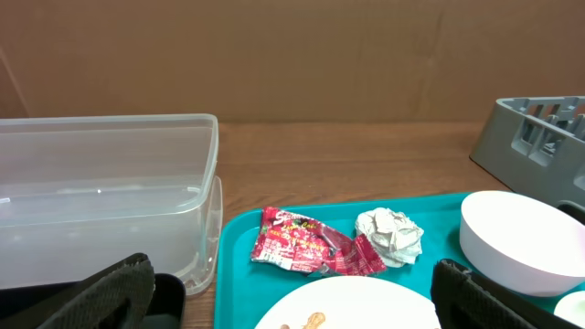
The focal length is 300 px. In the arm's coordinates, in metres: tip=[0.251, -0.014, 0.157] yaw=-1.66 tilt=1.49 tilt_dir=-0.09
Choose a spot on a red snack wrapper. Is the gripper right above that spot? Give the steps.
Red snack wrapper: at (299, 245)
Where the gripper would land: below the image
Error right in the image ≈ 0.013 m
Error up in the image ≈ 0.155 m
Image right, in the arm's axes = (cos(yaw), sin(yaw)) = (cos(-1.66), sin(-1.66)) = (-0.089, -0.996)
Image up, in the arm's axes = (-sin(yaw), cos(yaw)) = (0.996, -0.089)
Move = error right · image right + error up · image up = 0.013 · (-0.089, -0.996) + 0.155 · (0.996, -0.089) = (0.153, -0.027) m
Goal = tip + move = (0.251, -0.014) + (0.153, -0.027) = (0.404, -0.041) m
Distance to move = √(0.153² + (-0.027)²) = 0.155 m
Lined up (within 0.02 m)? 0.155 ≥ 0.02, so no
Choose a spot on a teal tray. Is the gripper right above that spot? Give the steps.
Teal tray: at (254, 283)
Where the gripper would land: below the image
Error right in the image ≈ -0.029 m
Error up in the image ≈ 0.121 m
Image right, in the arm's axes = (cos(yaw), sin(yaw)) = (cos(-1.66), sin(-1.66)) = (-0.089, -0.996)
Image up, in the arm's axes = (-sin(yaw), cos(yaw)) = (0.996, -0.089)
Move = error right · image right + error up · image up = -0.029 · (-0.089, -0.996) + 0.121 · (0.996, -0.089) = (0.123, 0.018) m
Goal = tip + move = (0.251, -0.014) + (0.123, 0.018) = (0.374, 0.004) m
Distance to move = √(0.123² + 0.018²) = 0.124 m
Lined up (within 0.02 m)? 0.124 ≥ 0.02, so no
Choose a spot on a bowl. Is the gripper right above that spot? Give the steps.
Bowl: at (521, 237)
Where the gripper would land: below the image
Error right in the image ≈ 0.226 m
Error up in the image ≈ 0.145 m
Image right, in the arm's axes = (cos(yaw), sin(yaw)) = (cos(-1.66), sin(-1.66)) = (-0.089, -0.996)
Image up, in the arm's axes = (-sin(yaw), cos(yaw)) = (0.996, -0.089)
Move = error right · image right + error up · image up = 0.226 · (-0.089, -0.996) + 0.145 · (0.996, -0.089) = (0.124, -0.238) m
Goal = tip + move = (0.251, -0.014) + (0.124, -0.238) = (0.375, -0.252) m
Distance to move = √(0.124² + (-0.238)²) = 0.268 m
Lined up (within 0.02 m)? 0.268 ≥ 0.02, so no
